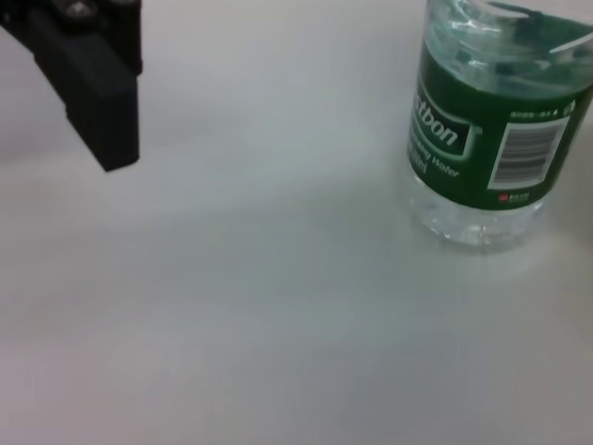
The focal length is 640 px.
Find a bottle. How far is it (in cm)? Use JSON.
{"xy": [526, 25], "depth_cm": 17.6}
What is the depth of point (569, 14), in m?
0.173
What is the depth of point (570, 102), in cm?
19.3
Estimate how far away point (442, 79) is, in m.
0.199
